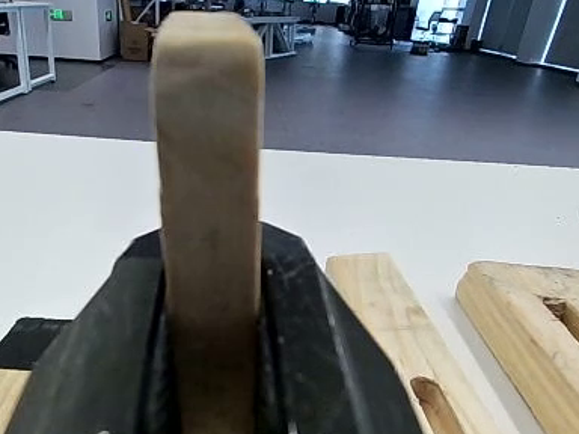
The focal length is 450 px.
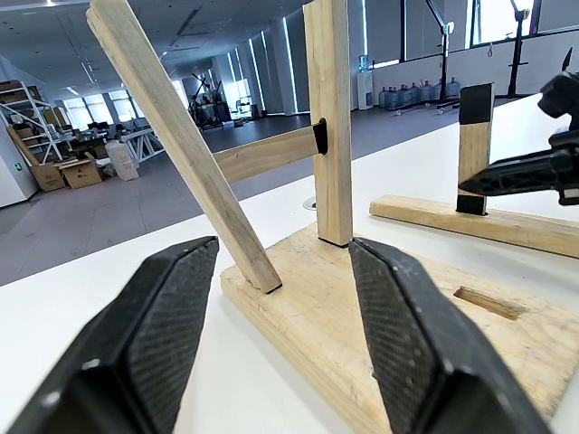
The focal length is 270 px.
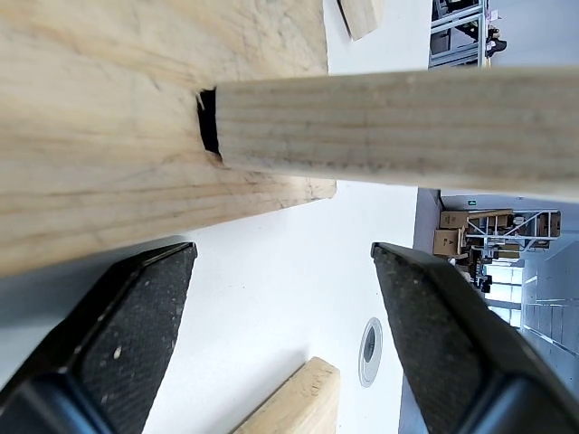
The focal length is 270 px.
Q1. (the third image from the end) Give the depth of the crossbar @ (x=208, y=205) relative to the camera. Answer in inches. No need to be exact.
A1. 2

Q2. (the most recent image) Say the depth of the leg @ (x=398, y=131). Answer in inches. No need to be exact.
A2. 2

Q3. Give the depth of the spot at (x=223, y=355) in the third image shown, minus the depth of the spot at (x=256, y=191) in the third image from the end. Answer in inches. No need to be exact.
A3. 2

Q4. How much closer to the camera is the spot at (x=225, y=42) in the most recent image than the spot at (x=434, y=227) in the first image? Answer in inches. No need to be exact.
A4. 10

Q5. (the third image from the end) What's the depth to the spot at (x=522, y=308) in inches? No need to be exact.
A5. 8

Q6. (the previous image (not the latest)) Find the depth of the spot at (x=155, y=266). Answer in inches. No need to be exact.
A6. 3

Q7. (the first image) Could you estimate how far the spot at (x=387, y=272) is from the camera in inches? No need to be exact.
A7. 9

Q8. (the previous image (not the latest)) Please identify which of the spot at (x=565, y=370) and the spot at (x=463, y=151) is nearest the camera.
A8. spot at (x=565, y=370)

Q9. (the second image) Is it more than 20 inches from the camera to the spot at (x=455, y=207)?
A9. no

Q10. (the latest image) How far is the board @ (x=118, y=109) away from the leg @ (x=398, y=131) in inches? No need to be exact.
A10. 2

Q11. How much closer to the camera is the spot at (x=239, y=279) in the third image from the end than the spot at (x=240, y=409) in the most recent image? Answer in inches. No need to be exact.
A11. 2

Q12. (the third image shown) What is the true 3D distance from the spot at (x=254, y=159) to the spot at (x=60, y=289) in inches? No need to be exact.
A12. 2

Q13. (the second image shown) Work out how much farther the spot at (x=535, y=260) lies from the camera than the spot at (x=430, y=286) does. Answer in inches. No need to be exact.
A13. 7

